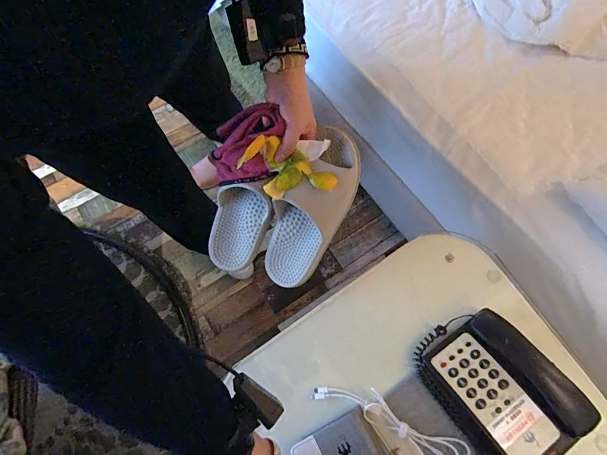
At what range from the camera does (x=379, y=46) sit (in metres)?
0.902

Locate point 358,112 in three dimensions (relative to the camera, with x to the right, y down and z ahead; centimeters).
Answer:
(16.7, -34.5, 103.6)

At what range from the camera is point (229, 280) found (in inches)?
48.17

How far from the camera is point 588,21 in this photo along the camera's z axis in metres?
0.891

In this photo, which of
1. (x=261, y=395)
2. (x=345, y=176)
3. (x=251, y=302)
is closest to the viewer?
(x=261, y=395)

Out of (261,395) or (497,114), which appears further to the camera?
(497,114)

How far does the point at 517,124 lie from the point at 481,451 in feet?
2.317

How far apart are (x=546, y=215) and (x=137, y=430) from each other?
1248mm

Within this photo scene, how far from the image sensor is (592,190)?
2.310ft

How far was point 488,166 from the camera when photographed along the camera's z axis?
0.779 m

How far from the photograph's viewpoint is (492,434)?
504mm

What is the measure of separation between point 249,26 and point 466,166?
0.584 metres

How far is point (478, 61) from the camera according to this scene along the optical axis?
34.76 inches

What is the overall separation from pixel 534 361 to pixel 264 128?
0.545 metres

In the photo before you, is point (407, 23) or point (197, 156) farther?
point (197, 156)

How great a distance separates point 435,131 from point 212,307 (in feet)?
2.884

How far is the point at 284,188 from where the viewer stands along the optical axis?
51.8 centimetres

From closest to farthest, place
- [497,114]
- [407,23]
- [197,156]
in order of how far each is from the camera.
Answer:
[497,114]
[407,23]
[197,156]

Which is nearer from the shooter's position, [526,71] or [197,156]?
[526,71]

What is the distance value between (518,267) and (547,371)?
0.317 m

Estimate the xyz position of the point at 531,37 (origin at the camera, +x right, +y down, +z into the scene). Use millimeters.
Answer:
(578, -482, 873)

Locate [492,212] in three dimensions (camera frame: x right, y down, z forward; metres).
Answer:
(0.427, -0.033, 0.776)

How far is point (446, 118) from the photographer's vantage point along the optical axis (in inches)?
32.72
